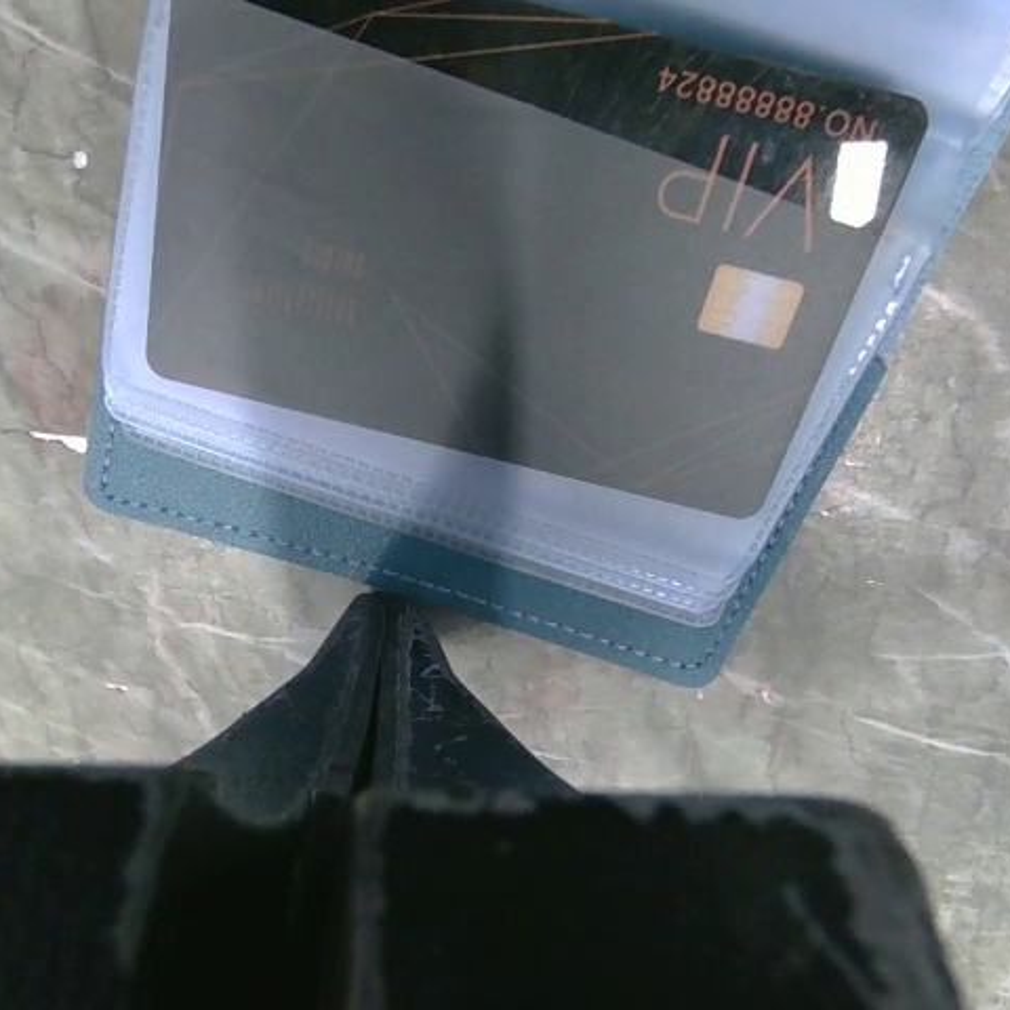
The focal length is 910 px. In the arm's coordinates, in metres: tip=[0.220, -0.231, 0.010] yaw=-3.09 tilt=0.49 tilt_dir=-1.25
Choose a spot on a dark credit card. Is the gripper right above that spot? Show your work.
Dark credit card: pixel (522, 215)
Going straight down, the gripper lands at: (397, 608)
Gap right in the picture ~ 0.018 m
Gap up in the picture ~ 0.065 m
Picture right, in the arm's axes = (cos(yaw), sin(yaw)) = (cos(-3.09), sin(-3.09)) = (-0.999, -0.052)
Picture up, in the arm's axes = (-sin(yaw), cos(yaw)) = (0.052, -0.999)
Move = gap right * picture right + gap up * picture up = 0.018 * (-0.999, -0.052) + 0.065 * (0.052, -0.999) = (-0.015, -0.066) m
Goal = tip + move = (0.220, -0.231) + (-0.015, -0.066) = (0.205, -0.297) m
Length of the move = sqrt((-0.015)**2 + (-0.066)**2) = 0.068 m
Lined up (within 0.02 m)? 0.068 >= 0.02, so no
